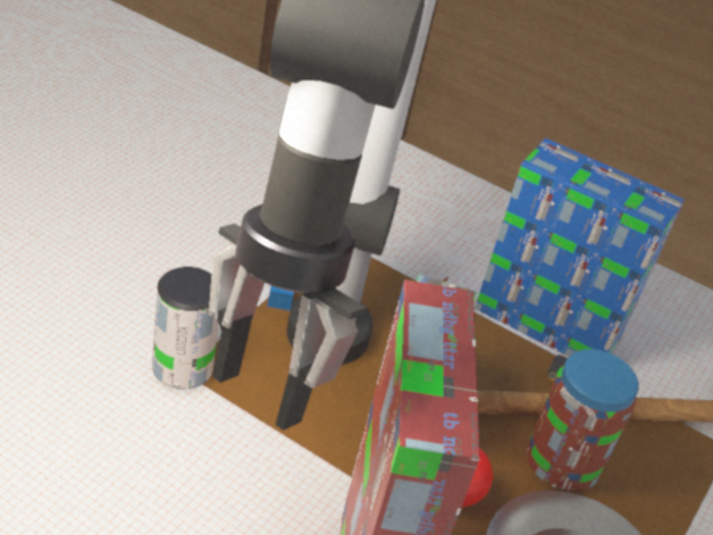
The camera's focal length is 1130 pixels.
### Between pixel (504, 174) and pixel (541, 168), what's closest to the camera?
Pixel (541, 168), I think.

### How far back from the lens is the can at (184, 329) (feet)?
Depth: 3.7 feet.

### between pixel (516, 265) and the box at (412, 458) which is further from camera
Pixel (516, 265), by depth.

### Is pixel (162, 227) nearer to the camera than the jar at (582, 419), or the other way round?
Should be the jar at (582, 419).

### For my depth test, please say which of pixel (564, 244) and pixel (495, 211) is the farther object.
Pixel (495, 211).

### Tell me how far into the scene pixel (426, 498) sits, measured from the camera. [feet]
The camera is 2.6 feet from pixel (426, 498).

